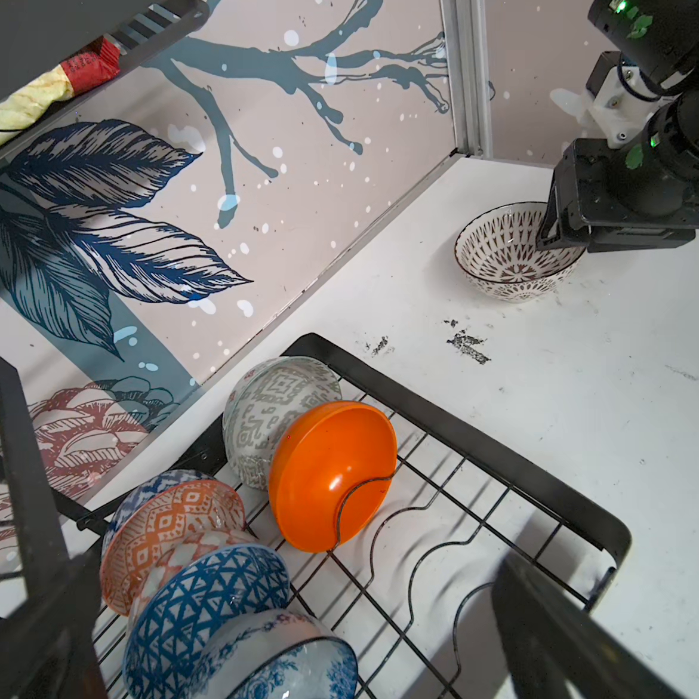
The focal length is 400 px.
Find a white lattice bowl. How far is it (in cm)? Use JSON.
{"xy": [511, 253], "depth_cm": 44.1}
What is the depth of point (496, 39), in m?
0.55
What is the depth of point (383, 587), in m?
0.30
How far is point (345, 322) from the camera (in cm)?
50.2
